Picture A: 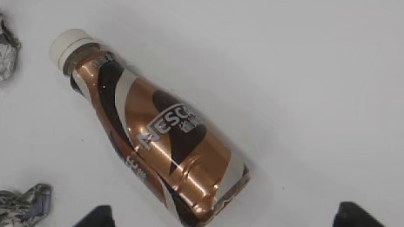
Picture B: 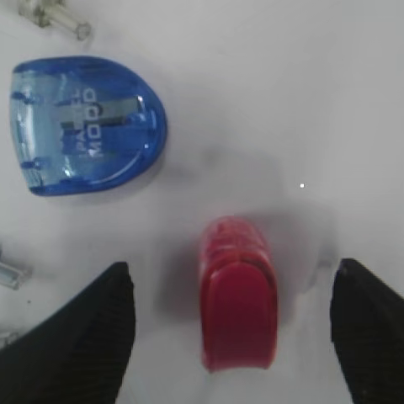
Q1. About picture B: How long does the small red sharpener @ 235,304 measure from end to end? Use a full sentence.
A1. In the real world, the longest dimension of the small red sharpener @ 235,304 is about 43 mm.

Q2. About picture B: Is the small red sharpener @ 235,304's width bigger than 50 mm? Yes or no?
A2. No.

